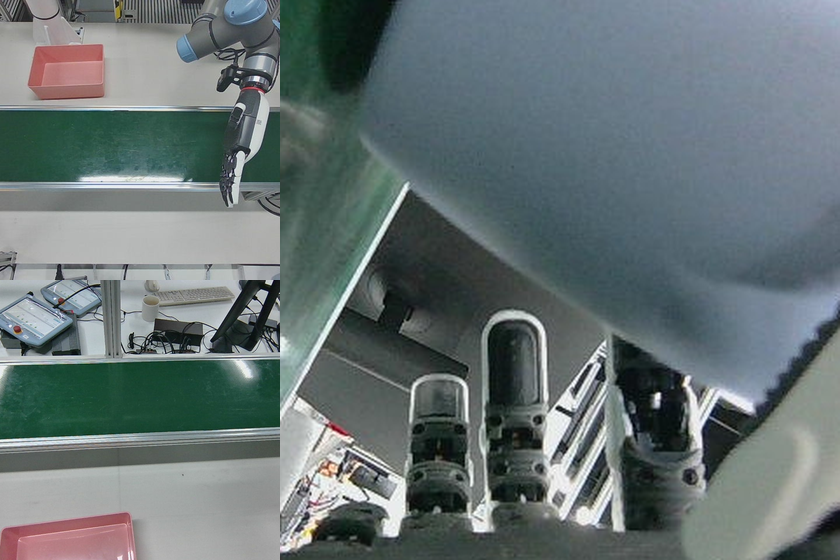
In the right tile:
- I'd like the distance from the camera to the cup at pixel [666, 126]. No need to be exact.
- Around 4 inches.
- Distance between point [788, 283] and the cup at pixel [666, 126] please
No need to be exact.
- Around 1 inch.
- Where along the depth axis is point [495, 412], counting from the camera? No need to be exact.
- Around 9 inches.
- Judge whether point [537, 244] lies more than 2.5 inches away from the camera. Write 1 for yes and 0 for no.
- 1
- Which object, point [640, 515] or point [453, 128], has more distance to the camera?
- Point [640, 515].
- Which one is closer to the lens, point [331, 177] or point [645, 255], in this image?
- Point [645, 255].
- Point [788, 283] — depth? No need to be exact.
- Around 4 inches.
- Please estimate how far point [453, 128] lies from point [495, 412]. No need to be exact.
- Around 6 inches.
